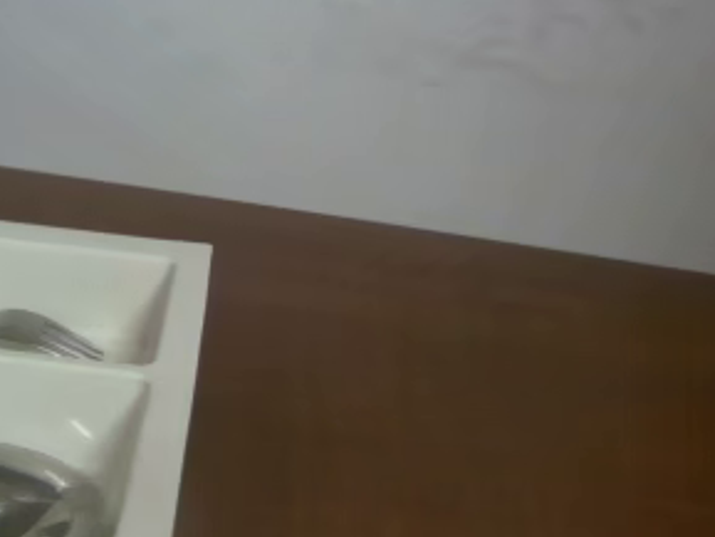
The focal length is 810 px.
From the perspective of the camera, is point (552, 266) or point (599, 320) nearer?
point (599, 320)

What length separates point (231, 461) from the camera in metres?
0.36

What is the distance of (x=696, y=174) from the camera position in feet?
2.08

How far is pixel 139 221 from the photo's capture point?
567mm

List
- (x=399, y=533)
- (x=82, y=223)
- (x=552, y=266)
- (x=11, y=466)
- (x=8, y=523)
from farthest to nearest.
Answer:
(x=552, y=266), (x=82, y=223), (x=399, y=533), (x=11, y=466), (x=8, y=523)

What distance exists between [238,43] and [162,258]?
22.6 centimetres

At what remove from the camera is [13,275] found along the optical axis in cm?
40.5

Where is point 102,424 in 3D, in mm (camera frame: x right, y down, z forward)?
(-108, 66, 328)

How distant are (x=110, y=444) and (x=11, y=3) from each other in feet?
1.23

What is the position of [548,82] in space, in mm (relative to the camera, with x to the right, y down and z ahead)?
(133, -132, 598)

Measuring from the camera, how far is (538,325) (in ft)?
1.78

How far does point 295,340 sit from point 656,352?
0.24 m

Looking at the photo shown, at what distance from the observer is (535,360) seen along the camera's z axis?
502 millimetres

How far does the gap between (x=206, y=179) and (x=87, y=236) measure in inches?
8.30

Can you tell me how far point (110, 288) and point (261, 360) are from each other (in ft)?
0.30

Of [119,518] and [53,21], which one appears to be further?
[53,21]

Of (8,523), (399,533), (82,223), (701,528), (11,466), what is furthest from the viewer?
(82,223)

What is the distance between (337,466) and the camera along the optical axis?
375mm

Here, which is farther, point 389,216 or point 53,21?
point 389,216

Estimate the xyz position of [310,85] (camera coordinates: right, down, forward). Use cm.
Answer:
(-3.6, -13.3, 59.0)

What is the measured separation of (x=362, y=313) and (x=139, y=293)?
152 mm

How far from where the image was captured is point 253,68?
0.58 meters

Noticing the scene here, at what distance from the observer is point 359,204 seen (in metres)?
0.64
